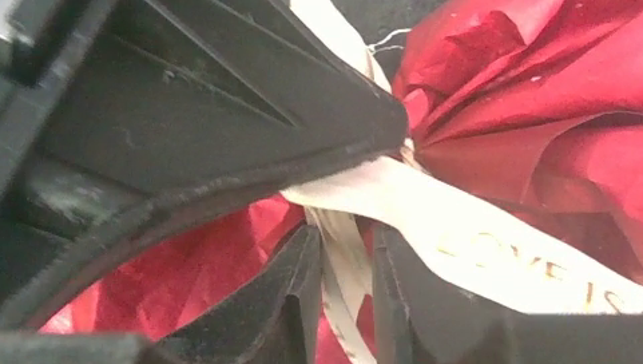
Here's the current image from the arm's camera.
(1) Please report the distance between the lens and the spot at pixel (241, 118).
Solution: 12.5 cm.
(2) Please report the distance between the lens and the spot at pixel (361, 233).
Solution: 14.4 cm.
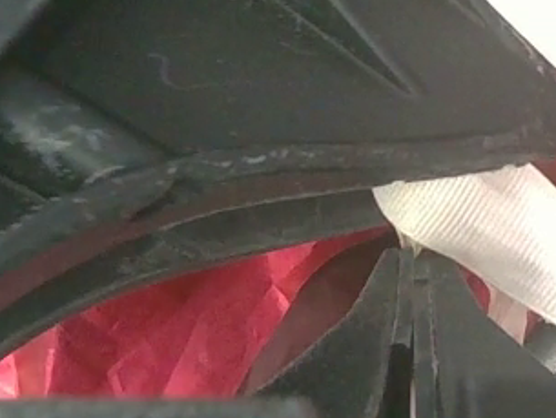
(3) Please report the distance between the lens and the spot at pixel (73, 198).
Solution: 8.6 cm.
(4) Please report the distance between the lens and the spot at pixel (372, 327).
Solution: 10.0 cm.
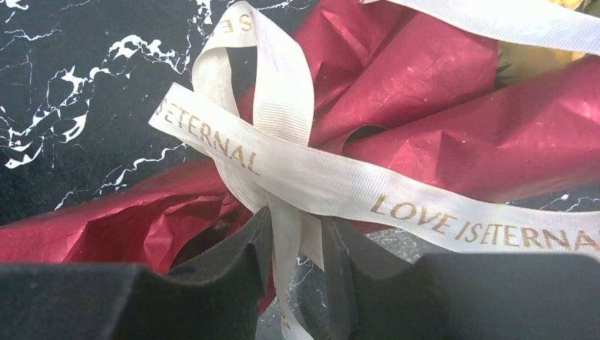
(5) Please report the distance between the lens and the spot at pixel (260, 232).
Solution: 10.6 cm.
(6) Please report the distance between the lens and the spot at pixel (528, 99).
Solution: 10.9 cm.
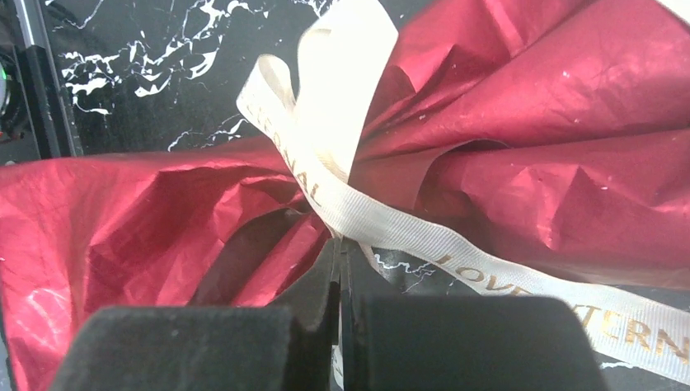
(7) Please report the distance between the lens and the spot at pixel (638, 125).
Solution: 11.1 cm.
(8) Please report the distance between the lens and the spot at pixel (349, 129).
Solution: 13.5 cm.
